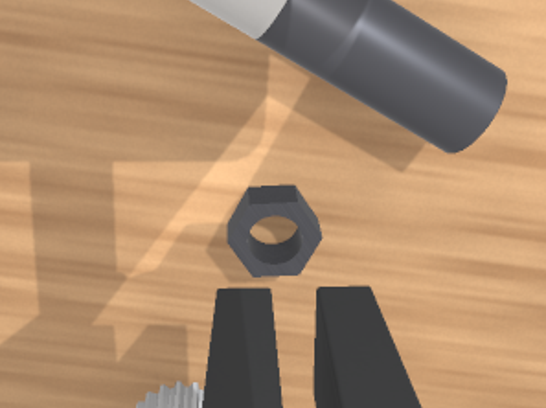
Prompt: Give the depth of the battery at (337, 26) relative to the camera.
Response: 0.157m

Prompt: Estimate depth: the nut at (278, 252).
Response: 0.197m

Prompt: The spot at (57, 350) is it farther from camera than the spot at (374, 22)?
Response: yes

